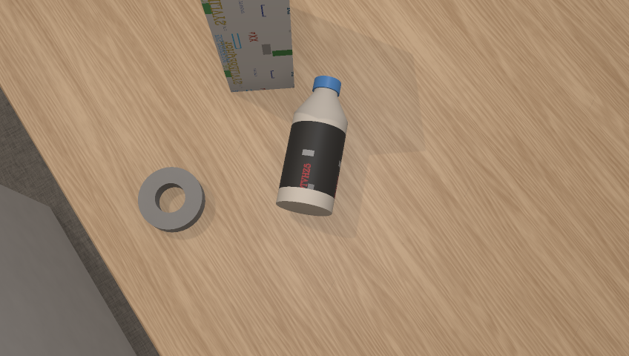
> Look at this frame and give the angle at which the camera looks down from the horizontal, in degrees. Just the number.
76
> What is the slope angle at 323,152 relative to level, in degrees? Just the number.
21
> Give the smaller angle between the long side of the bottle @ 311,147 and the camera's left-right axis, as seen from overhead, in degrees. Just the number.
80
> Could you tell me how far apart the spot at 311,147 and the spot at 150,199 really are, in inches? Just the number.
7.1
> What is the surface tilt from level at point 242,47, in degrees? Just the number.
90
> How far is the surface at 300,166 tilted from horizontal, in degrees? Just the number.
19
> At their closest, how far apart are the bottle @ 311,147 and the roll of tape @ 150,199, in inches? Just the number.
3.1
